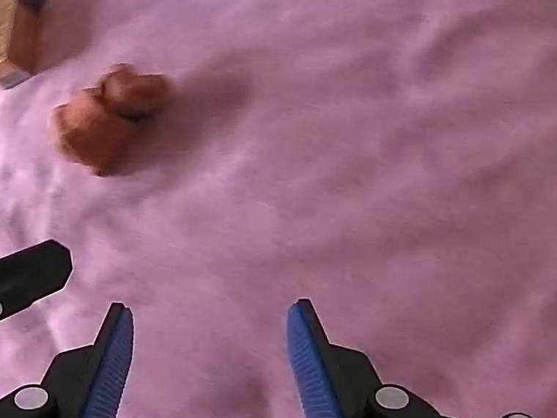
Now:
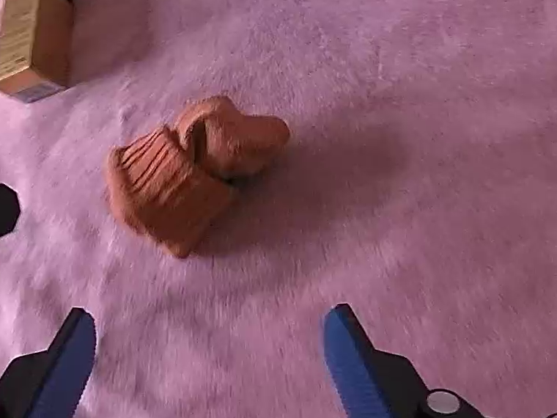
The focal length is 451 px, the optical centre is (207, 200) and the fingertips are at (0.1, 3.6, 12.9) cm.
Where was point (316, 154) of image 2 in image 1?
[189, 96]
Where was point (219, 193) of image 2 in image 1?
[124, 128]
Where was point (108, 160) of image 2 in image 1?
[52, 114]
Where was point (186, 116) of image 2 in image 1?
[100, 77]
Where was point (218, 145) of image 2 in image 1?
[120, 93]
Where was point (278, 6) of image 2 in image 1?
[171, 3]
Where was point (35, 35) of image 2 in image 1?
[10, 38]
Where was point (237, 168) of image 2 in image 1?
[134, 108]
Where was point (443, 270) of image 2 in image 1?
[278, 167]
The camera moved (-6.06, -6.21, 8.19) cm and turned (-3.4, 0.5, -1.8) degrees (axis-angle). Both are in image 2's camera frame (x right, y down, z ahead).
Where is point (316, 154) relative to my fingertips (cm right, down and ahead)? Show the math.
In image 1: (189, 96)
Lens distortion: small
With the camera's turn undone = (189, 96) rotated by (3.4, -0.5, 1.8) degrees = (188, 67)
Shift in x = 188 - 316 = -128 px
Pixels from centre = 188 - 207 = -19 px
Depth = (focal length * move right - pixels from centre * move ahead) / shift = (451 * (-6.06) - (-19) * 8.19) / (-128) = (-2733.06 - (-155.61)) / (-128) = -2577.45 / (-128) = 20.1 cm
Right of the camera ≈ 5.0 cm
Down from the camera ≈ -2.1 cm
From the fingertips = (right, down, depth) - fingertips = (5.0, -2.1, 20.1) - (0.1, 3.6, 12.9) = (4.9, -5.7, 7.2) cm
Between the fingers? no
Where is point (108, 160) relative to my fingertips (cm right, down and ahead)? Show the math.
In image 1: (52, 114)
Lens distortion: too large to triangulate
Estimated depth ≈ 21.1 cm
Right of the camera = (x - centre x) * depth / focal length = (108 - 207) * 21.1 / 451 = -4.6 cm
Down from the camera = (y - centre y) * depth / focal length = (160 - 200) * 21.1 / 451 = -1.9 cm
From the fingertips = (right, down, depth) - fingertips = (-4.6, -1.9, 21.1) - (0.1, 3.6, 12.9) = (-4.7, -5.5, 8.2) cm
Between the fingers? no
